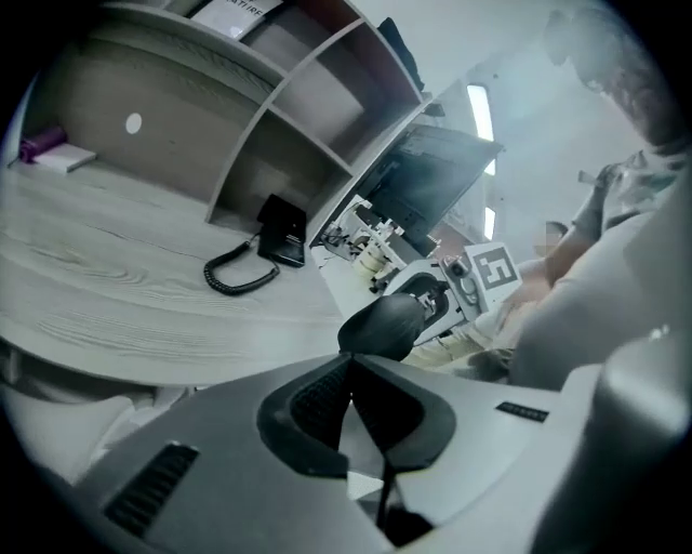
the point at (448, 237) depth estimate	4.643 m
the point at (293, 228) / the point at (404, 253) distance	2.277 m
more distant of the point at (253, 334) / the point at (404, 253)	The point at (404, 253)
distance from camera to the point at (355, 306)	2.174 m
camera depth of the point at (408, 210)	0.786 m
estimated depth of the point at (242, 373)	0.157 m
the point at (293, 228) observed depth	0.419 m
distance the point at (448, 237) to the point at (242, 373)	5.690 m
